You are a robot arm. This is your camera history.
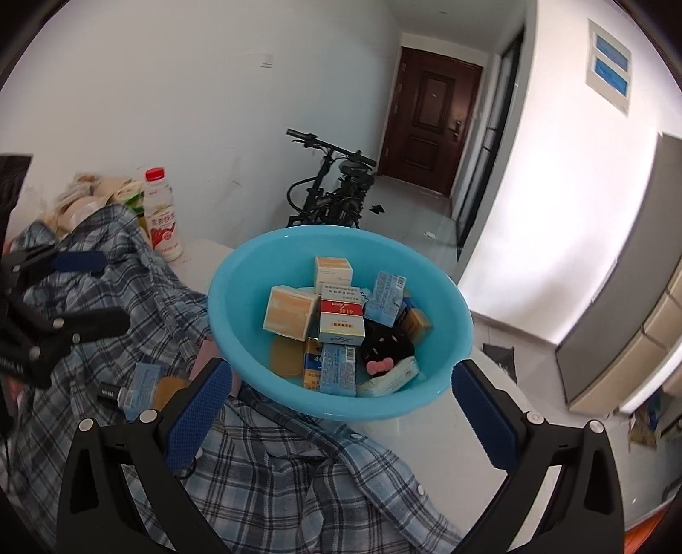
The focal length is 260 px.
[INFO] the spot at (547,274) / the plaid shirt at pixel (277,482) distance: 1664 mm
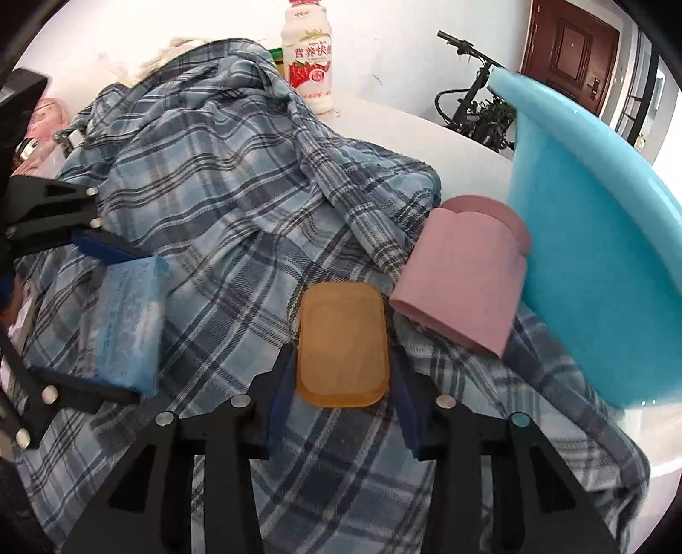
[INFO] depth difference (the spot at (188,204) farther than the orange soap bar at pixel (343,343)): 58 mm
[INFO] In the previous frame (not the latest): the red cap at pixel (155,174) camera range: 359 mm
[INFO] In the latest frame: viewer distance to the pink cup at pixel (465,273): 109 mm
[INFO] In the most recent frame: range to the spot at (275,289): 151 mm
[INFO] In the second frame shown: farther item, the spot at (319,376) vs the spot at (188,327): The spot at (188,327)
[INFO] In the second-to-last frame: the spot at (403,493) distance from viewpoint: 195 mm
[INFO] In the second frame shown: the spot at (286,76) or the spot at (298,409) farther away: The spot at (286,76)
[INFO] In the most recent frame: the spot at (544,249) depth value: 103 mm
